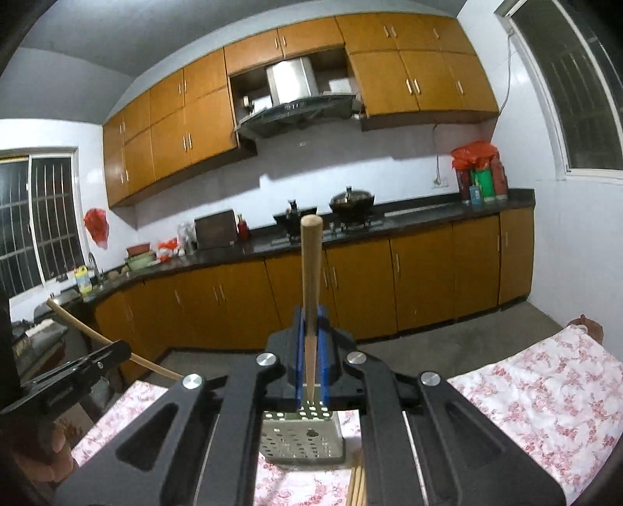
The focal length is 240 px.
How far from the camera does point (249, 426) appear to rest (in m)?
0.046

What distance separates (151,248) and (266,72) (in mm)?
2108

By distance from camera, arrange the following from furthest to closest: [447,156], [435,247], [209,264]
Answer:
[447,156]
[209,264]
[435,247]

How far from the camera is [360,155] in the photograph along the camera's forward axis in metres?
1.779

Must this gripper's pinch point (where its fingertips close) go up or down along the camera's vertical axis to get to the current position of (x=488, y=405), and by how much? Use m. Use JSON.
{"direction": "down", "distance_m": 0.233}

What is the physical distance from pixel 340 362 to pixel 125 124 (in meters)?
2.704

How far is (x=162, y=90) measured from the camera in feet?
4.756

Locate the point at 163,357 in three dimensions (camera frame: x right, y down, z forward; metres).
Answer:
(-1.308, 0.926, 1.705)

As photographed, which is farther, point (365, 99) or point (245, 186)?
point (245, 186)

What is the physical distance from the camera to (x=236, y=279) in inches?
59.90

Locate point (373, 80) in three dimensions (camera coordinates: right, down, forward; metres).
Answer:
(0.438, -1.191, 1.287)

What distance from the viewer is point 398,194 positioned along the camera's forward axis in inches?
71.11

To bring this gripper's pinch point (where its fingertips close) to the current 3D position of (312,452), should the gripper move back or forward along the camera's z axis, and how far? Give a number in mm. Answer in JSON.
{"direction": "forward", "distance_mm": 128}

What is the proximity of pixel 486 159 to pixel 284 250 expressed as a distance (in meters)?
1.702

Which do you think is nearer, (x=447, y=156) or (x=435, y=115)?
(x=435, y=115)

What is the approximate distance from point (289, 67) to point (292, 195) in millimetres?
1063

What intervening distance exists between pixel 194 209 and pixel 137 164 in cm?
74.1

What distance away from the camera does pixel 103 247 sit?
1.725m

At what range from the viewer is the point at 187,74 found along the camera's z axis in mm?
1395

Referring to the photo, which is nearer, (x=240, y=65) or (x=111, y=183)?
(x=240, y=65)

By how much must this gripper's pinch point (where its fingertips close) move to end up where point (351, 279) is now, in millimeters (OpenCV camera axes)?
(248, 118, 1295)

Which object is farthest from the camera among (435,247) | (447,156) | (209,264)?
(447,156)

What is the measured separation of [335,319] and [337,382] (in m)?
1.495

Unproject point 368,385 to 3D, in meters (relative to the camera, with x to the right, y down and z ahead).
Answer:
(0.017, 0.039, 0.062)

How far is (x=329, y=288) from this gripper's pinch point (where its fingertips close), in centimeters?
134.8

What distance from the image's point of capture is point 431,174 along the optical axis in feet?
5.656

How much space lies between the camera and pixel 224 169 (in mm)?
1951
